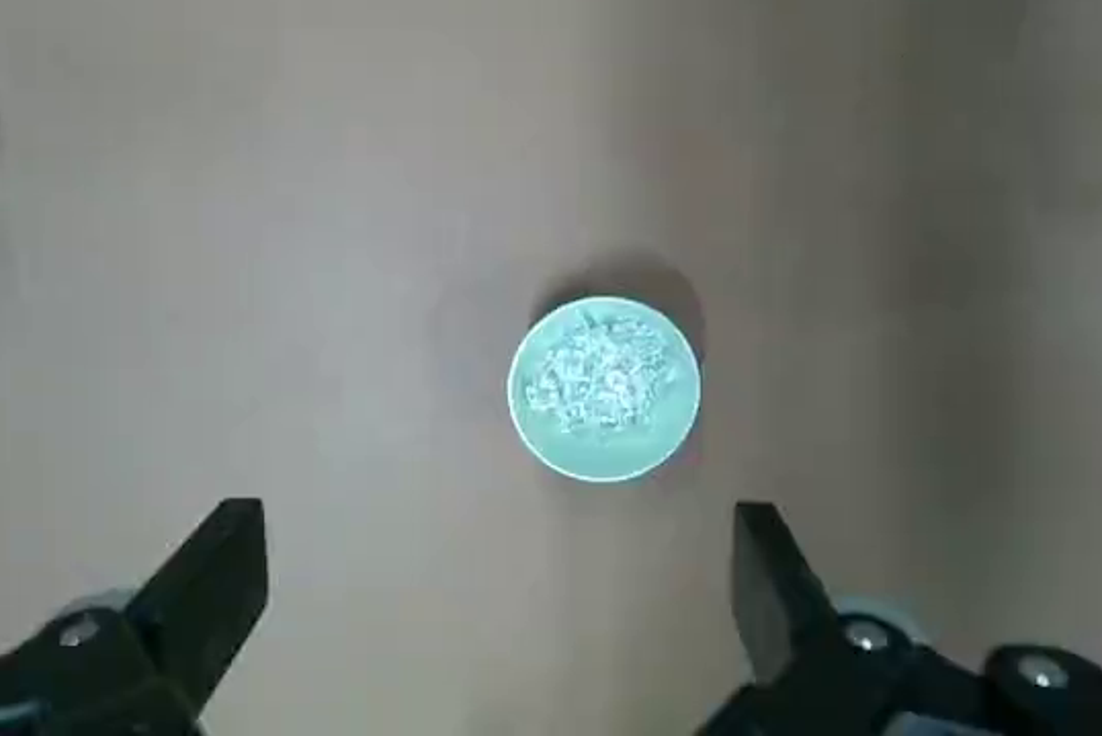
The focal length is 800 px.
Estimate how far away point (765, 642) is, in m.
0.119
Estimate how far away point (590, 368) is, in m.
0.587
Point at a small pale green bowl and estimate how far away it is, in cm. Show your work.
Pixel: (617, 458)
Endpoints: (509, 390), (699, 390)
Apparent span = 699 - 509 = 190 px
Real span ≈ 13.6 cm
Depth = focal length * real span / apparent span = 800 * 13.6 / 190 = 57.3 cm
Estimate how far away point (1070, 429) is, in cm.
61.3
